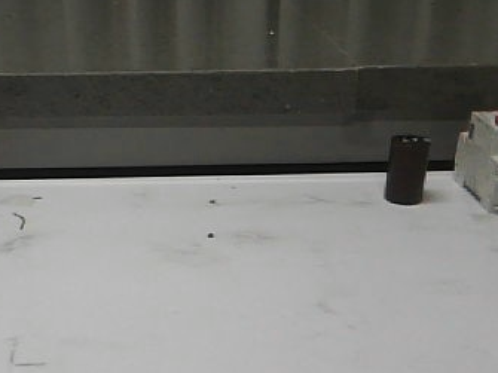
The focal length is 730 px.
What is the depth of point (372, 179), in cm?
64.6
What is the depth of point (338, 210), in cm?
58.9
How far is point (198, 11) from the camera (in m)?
1.23
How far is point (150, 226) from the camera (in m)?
0.57
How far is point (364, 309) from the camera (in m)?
0.45
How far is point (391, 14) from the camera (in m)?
1.31
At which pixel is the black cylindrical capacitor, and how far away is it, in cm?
(408, 156), 57.6 cm
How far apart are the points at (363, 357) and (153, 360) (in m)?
0.12
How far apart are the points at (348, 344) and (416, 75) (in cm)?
30.6
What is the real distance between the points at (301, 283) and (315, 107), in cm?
20.3
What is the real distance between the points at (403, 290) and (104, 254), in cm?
20.7
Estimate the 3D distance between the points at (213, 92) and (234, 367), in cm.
29.6
